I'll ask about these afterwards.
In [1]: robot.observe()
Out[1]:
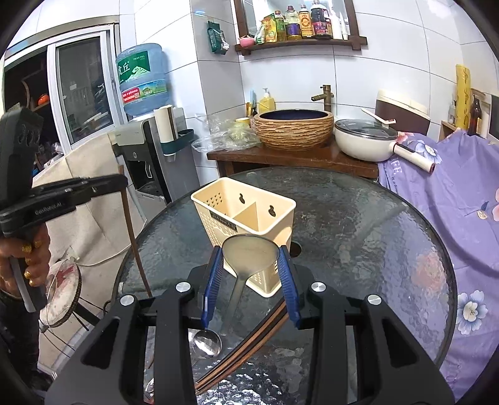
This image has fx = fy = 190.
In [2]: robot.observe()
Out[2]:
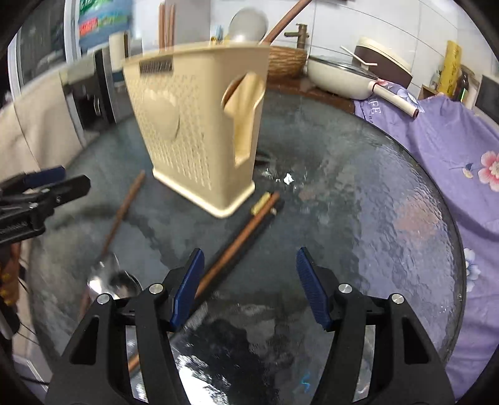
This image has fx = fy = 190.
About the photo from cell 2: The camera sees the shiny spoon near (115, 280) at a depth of 4.6 inches.
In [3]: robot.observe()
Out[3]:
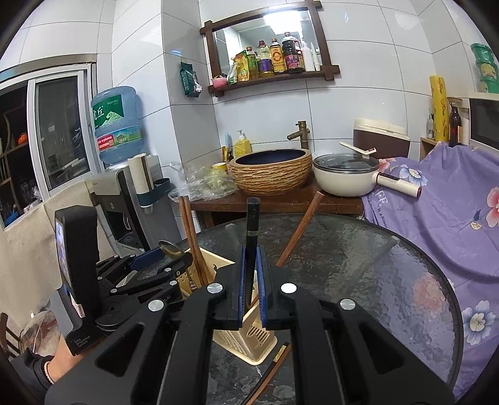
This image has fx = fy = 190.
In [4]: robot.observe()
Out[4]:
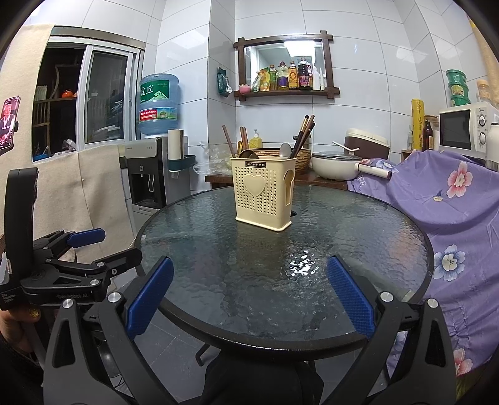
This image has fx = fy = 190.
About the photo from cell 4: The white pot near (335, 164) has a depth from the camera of 33.8 inches.
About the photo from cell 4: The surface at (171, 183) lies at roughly 42.3 inches from the camera.
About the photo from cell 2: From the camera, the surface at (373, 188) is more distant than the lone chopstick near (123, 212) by 2.0 inches.
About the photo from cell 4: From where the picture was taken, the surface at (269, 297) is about 9.2 inches away.
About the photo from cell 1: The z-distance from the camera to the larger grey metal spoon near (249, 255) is 4.7 inches.
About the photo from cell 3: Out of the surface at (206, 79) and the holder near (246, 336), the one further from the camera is the surface at (206, 79).
